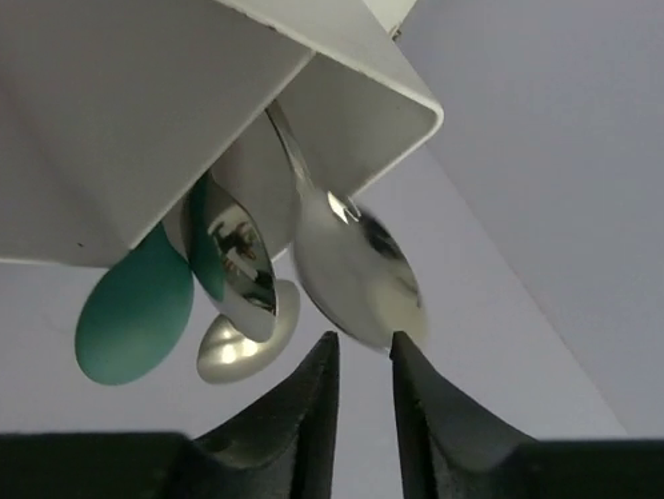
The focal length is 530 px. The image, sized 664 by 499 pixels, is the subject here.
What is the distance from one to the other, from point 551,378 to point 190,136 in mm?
509

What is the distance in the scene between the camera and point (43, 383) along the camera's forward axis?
1.279ft

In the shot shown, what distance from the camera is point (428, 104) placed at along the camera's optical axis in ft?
0.457

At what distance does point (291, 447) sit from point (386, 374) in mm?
413

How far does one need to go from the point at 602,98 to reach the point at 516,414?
14.86 inches

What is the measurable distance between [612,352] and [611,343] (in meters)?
0.013

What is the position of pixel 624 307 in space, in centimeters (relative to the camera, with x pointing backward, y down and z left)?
(-45.8, 5.3, -26.7)

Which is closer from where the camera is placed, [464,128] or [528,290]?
[464,128]

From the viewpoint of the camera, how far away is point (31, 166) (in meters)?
0.149

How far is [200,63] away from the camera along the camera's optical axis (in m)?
0.124

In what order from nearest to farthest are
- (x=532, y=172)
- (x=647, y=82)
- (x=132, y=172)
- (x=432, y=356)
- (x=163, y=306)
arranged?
1. (x=432, y=356)
2. (x=132, y=172)
3. (x=163, y=306)
4. (x=647, y=82)
5. (x=532, y=172)

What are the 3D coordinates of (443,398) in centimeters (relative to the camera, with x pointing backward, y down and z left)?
(-8.7, 2.5, -1.9)

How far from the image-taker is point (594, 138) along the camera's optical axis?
0.402m

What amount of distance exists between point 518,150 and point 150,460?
480mm

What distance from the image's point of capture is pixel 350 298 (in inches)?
6.13

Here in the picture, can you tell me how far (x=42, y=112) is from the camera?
14.9 centimetres

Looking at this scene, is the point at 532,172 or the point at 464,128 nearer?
the point at 532,172

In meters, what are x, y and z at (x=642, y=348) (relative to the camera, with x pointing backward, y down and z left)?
(-0.466, 0.093, -0.289)

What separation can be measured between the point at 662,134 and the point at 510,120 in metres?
0.132

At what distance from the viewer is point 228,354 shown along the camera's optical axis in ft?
0.624

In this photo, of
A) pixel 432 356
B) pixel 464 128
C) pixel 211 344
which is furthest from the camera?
pixel 464 128

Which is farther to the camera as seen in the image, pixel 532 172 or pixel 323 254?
pixel 532 172

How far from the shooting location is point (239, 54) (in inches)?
4.70
